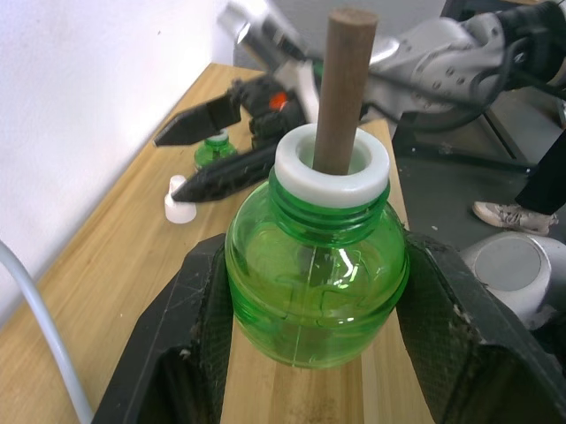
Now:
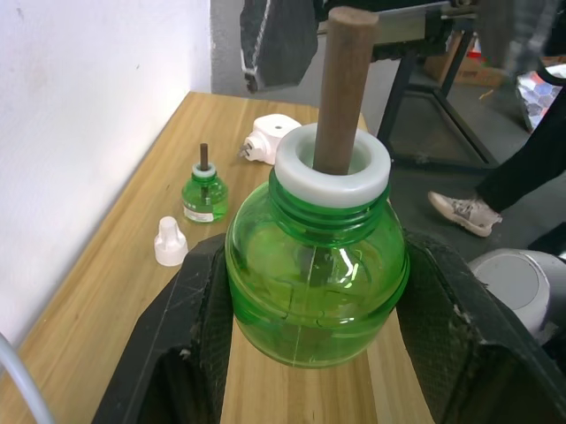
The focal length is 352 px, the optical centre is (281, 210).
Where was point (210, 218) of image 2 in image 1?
hidden
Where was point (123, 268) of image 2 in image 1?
[134, 222]
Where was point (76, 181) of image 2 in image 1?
[94, 136]
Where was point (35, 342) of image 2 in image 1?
[51, 280]
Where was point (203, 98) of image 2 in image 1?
[224, 70]
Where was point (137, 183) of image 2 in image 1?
[153, 146]
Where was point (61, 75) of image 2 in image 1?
[84, 32]
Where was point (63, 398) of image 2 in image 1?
[72, 329]
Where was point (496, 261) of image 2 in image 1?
[500, 242]
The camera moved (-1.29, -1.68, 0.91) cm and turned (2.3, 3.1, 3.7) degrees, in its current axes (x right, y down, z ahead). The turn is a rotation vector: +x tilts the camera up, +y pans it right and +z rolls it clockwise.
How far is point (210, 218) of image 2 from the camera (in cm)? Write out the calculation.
In image 1: hidden, so can't triangulate
Depth by eye ≈ 33.9 cm
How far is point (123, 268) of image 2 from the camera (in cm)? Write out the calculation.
In image 1: (134, 222)
Lens distortion: small
Without the rotation = (134, 222) rotated by (-2.3, -3.1, -3.7) degrees = (112, 247)
Disparity in y = 247 - 268 = -21 px
Pixels from centre = 247 - 210 = 37 px
Depth = (focal length * move down - pixels from centre * move ahead) / disparity = (352 * (-1.68) - 37 * 0.91) / (-21) = (-591.36 - 33.67) / (-21) = -625.03 / (-21) = 29.8 cm
